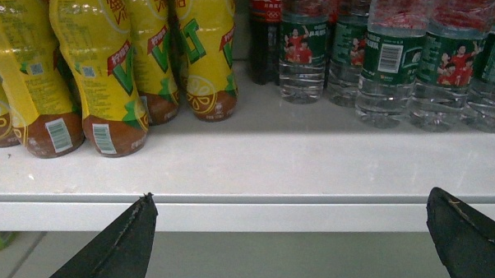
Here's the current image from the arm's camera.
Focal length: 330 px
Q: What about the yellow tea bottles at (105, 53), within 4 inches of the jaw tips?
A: no
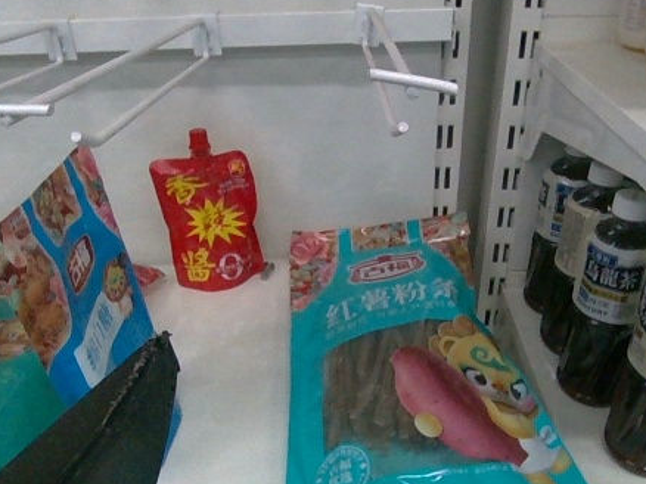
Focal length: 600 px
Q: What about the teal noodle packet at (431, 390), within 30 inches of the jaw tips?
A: yes
